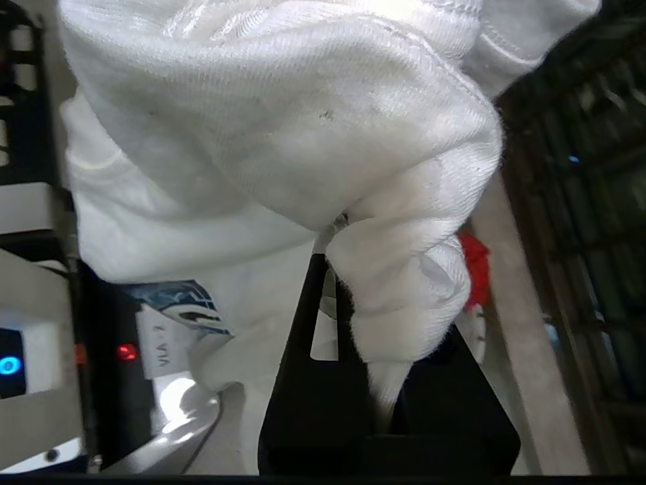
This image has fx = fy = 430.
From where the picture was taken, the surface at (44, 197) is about 48.1 cm away.
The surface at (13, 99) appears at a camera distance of 51.0 cm.
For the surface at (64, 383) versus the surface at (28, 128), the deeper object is the surface at (28, 128).
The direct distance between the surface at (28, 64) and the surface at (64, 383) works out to 38.3 cm.
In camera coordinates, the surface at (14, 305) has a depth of 33.5 cm.
